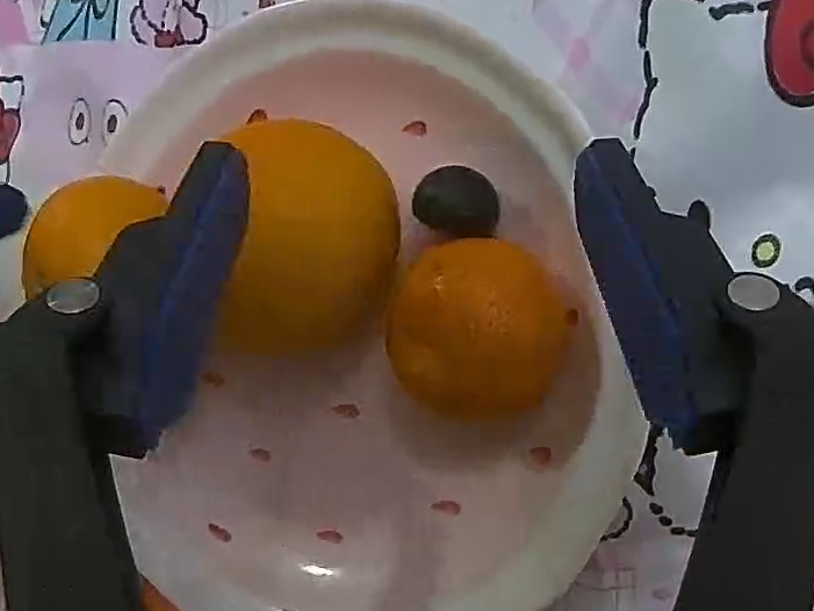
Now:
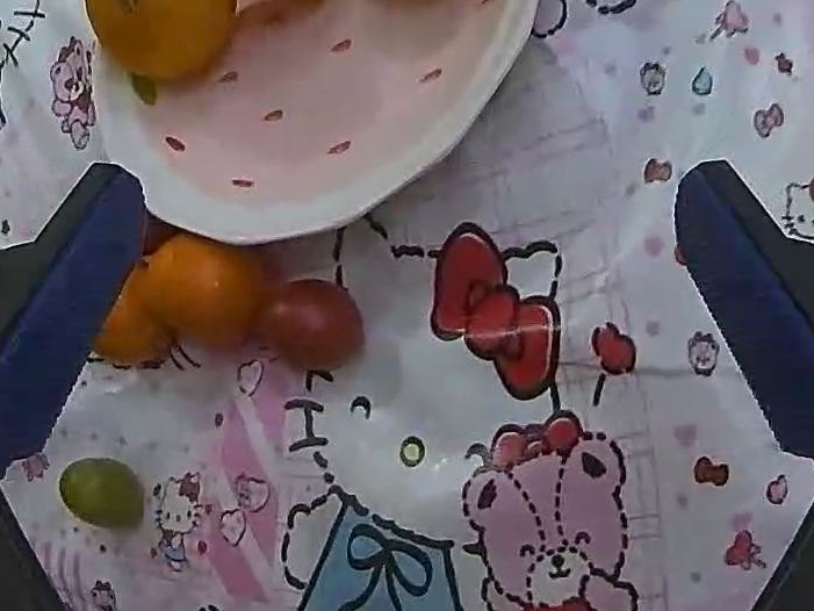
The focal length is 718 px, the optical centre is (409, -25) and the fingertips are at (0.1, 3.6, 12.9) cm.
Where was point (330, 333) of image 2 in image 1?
out of view
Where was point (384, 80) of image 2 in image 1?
[396, 478]
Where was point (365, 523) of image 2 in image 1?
out of view
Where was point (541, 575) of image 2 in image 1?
out of view
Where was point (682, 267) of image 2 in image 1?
out of view
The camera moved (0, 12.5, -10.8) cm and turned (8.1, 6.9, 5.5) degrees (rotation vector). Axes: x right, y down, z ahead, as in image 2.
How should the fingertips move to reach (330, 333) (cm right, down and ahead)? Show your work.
Match in image 1: out of view, so can't triangulate
Depth by eye ≈ 19.7 cm
Right of the camera ≈ -2.4 cm
Down from the camera ≈ 10.8 cm
From the fingertips = (right, down, depth) − fingertips = (-2.4, 10.8, 19.7) − (0.1, 3.6, 12.9) = (-2.5, 7.2, 6.8) cm
Is that point where the fingertips would close? no
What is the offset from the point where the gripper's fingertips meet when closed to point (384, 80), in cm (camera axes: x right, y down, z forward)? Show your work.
Match in image 1: (396, 478)
Lens distortion: too large to triangulate
Depth by eye ≈ 24.9 cm
Right of the camera = (x − centre x) × depth / focal length = (384 − 409) × 24.9 / 718 = -0.9 cm
Down from the camera = (y − centre y) × depth / focal length = (80 − (-25)) × 24.9 / 718 = 3.6 cm
From the fingertips = (right, down, depth) − fingertips = (-0.9, 3.6, 24.9) − (0.1, 3.6, 12.9) = (-1.0, 0.0, 12.0) cm
Is that point where the fingertips would close? no
